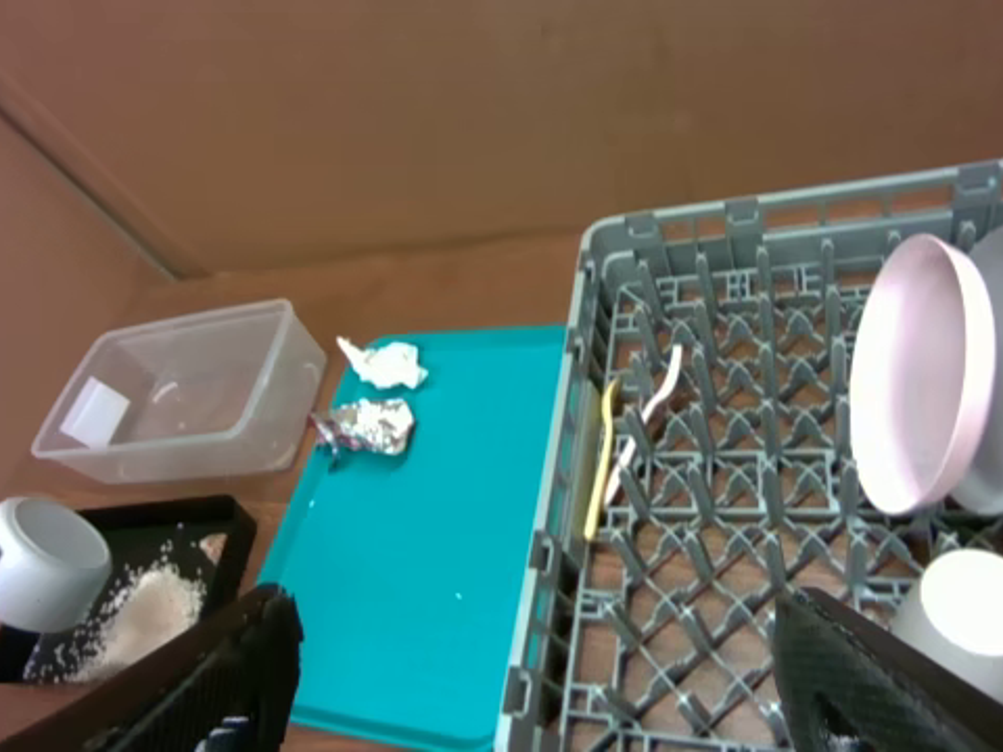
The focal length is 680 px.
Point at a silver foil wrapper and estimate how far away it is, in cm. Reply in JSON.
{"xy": [366, 427], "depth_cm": 71.2}
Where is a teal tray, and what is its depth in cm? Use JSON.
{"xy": [400, 546], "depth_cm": 64.6}
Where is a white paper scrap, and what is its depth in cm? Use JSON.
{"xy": [385, 364], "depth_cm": 75.2}
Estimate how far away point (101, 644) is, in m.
0.698
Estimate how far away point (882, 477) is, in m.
0.473
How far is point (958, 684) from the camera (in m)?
0.064
